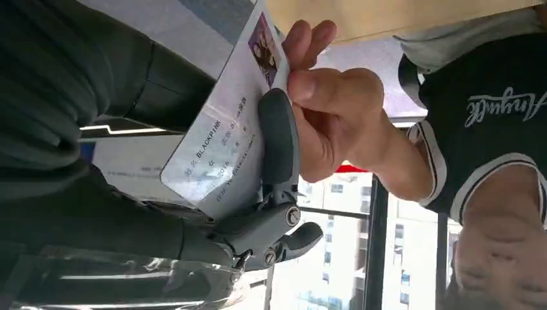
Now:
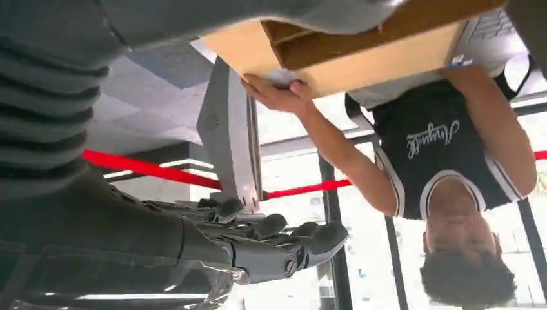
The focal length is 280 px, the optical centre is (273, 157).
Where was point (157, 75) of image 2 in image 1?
[211, 31]
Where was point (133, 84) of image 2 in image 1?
[190, 39]
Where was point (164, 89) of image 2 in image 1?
[218, 47]
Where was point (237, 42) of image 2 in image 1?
out of view
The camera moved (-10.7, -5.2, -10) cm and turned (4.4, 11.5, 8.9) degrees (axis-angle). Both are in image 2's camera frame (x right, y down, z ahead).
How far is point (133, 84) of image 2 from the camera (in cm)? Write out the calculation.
Match in image 1: (190, 39)
Lens distortion: small
Corrected for the turn = (190, 39) rotated by (-4.4, -11.5, -8.9) degrees = (110, 74)
Disparity in x = 110 − 133 = -23 px
Pixels from centre = 110 − 273 = -163 px
Depth = (focal length × move right − pixels from centre × move ahead) ÷ disparity = (280 × (-10.7) − (-163) × (-10)) ÷ (-23) = (-2996 − 1630) ÷ (-23) = -4626 ÷ (-23) = 201.1 cm
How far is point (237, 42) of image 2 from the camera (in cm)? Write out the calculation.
Match in image 1: out of view, so can't triangulate
Depth by eye ≈ 44.7 cm
